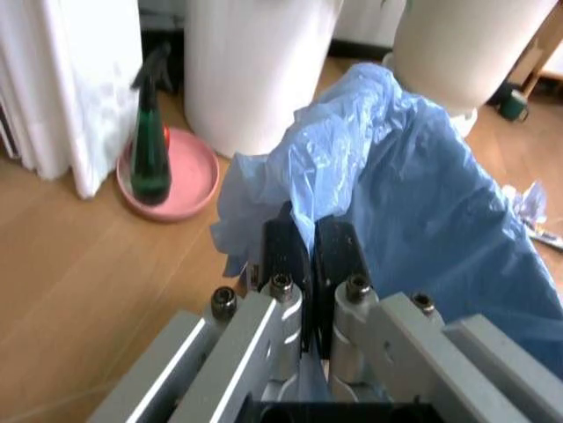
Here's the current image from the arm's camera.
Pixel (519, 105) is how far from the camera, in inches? 55.8 inches
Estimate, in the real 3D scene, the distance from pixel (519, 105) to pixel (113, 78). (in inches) 70.2 inches
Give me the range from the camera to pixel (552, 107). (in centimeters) 183.7 centimeters
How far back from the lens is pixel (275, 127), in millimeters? 687 millimeters
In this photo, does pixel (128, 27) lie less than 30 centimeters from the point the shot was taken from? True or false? false
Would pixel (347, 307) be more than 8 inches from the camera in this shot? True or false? false
